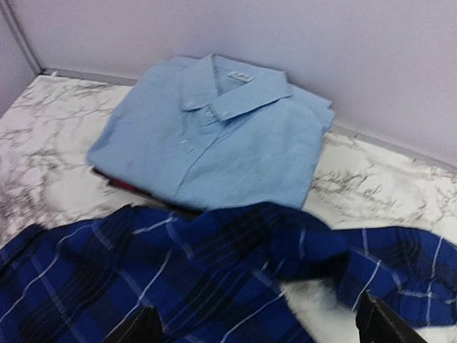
Operator: Based on this photo, does the navy plaid shirt at (74, 279) appear right of the end effector?
Robot: no
Operator: right or left: where does the light blue shirt at (213, 131) have to go to get to the navy plaid shirt at (74, 279)?
Robot: left
Operator: Say the robot moves its gripper 44 centimeters forward in the direction it's pointing. Would the fingertips end up past where they'd be level with the light blue shirt at (213, 131)?
Robot: yes
Operator: The navy plaid shirt at (74, 279) won't move. To reach it, does the light blue shirt at (213, 131) go up or down in the image?
Robot: down
Operator: would the gripper's fingertips end up beyond the navy plaid shirt at (74, 279) after going 30 centimeters forward?
Robot: yes
